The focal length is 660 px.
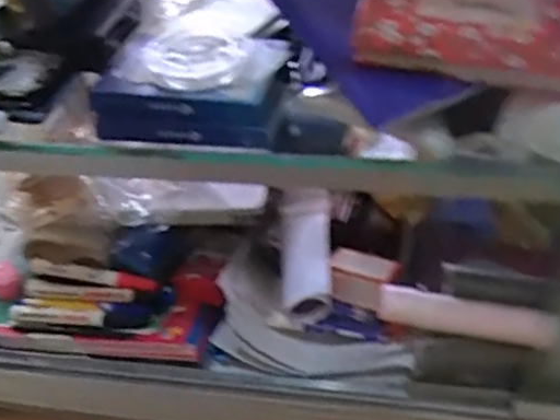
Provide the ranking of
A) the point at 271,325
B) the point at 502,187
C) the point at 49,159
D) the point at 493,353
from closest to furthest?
the point at 502,187 < the point at 49,159 < the point at 493,353 < the point at 271,325

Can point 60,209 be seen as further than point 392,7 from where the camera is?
Yes

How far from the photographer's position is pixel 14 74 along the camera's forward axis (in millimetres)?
549

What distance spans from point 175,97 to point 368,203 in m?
0.311

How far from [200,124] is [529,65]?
235 millimetres

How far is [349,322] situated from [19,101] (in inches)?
13.63

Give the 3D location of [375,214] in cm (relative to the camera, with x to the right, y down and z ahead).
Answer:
(10.6, 0.7, 73.0)

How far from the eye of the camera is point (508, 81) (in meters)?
0.455

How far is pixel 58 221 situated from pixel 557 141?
0.484m

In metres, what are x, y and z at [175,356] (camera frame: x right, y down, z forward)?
(-0.102, 0.143, 0.634)

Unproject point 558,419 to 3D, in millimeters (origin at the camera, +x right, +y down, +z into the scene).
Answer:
(243, 183, 561)

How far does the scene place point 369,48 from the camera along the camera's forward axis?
17.96 inches

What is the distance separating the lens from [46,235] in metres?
0.691

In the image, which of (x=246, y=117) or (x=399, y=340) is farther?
(x=399, y=340)

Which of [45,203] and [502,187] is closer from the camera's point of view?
[502,187]

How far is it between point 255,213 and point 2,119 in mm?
266

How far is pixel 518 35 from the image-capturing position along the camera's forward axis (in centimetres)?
46.3

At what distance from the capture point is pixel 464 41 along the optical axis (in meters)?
0.463

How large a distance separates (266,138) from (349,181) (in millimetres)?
73

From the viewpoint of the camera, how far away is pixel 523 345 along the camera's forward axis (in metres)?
0.555

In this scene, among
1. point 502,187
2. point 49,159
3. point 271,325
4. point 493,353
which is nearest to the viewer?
point 502,187

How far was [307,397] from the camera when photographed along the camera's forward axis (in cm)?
60.3

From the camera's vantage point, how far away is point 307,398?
603 mm
